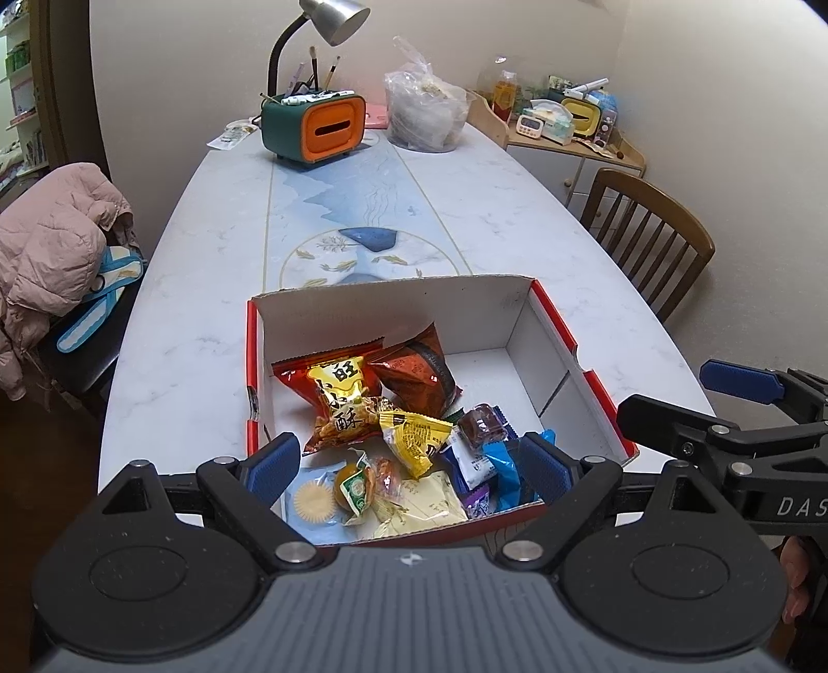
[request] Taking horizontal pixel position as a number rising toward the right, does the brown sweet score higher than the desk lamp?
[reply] yes
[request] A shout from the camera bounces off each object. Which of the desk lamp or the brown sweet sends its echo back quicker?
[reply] the brown sweet
